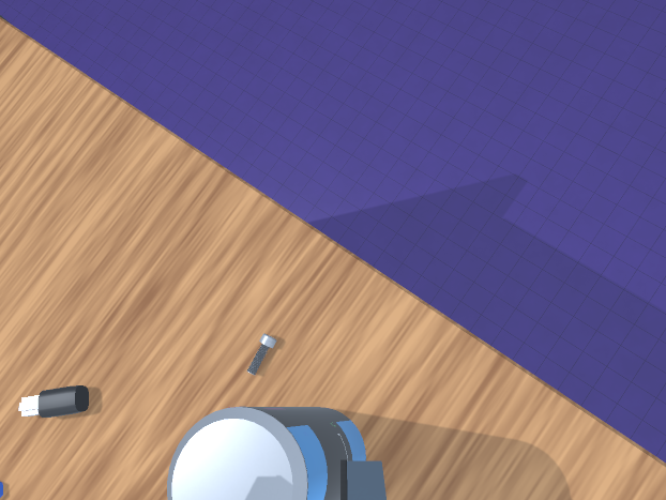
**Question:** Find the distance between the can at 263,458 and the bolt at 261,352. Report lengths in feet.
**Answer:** I get 0.5 feet.

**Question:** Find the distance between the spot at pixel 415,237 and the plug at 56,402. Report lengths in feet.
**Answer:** I get 3.2 feet.

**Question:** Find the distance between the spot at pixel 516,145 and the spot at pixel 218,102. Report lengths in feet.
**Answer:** I get 2.5 feet.

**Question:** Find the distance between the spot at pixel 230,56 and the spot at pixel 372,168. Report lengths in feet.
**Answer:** I get 1.7 feet.

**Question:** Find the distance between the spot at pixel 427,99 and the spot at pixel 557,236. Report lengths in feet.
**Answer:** I get 1.4 feet.

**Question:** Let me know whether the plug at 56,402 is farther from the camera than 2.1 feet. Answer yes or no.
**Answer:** no

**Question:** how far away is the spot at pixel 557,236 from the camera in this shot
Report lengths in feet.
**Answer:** 3.9 feet, roughly.

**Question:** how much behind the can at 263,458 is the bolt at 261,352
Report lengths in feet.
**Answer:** 0.5 feet more distance.

